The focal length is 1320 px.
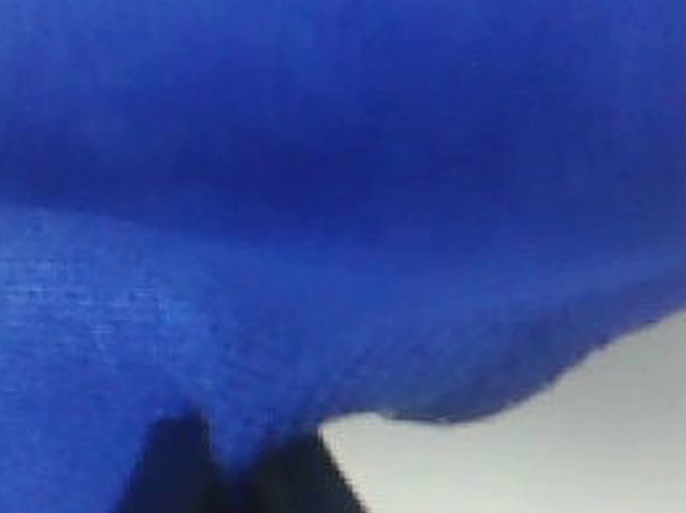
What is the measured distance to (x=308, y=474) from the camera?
105 millimetres

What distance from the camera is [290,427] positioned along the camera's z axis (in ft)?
0.38

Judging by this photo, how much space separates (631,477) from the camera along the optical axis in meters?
0.20

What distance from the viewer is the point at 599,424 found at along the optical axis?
7.91 inches

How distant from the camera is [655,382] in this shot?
19.6cm
